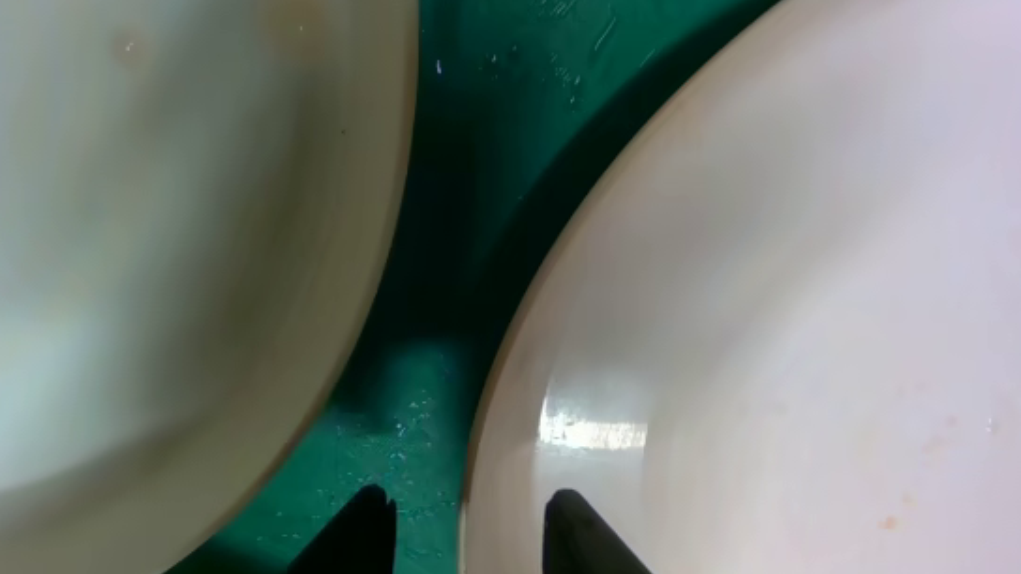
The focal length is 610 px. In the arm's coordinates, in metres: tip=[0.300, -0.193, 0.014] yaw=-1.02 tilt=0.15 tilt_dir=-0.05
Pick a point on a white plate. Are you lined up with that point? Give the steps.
White plate: pixel (781, 372)
Going straight down, the gripper lands at: (457, 454)
Gap right in the picture ~ 0.057 m
Gap up in the picture ~ 0.017 m
Picture right, in the arm's axes = (cos(yaw), sin(yaw)) = (cos(-1.02), sin(-1.02)) = (0.523, -0.852)
Picture up, in the arm's axes = (-sin(yaw), cos(yaw)) = (0.852, 0.523)
Move = gap right * picture right + gap up * picture up = 0.057 * (0.523, -0.852) + 0.017 * (0.852, 0.523) = (0.044, -0.040) m
Target = tip + move = (0.300, -0.193) + (0.044, -0.040) = (0.344, -0.233) m
Length of the move = sqrt(0.044**2 + (-0.040)**2) = 0.059 m
Lined up (within 0.02 m)? 0.059 >= 0.02, so no
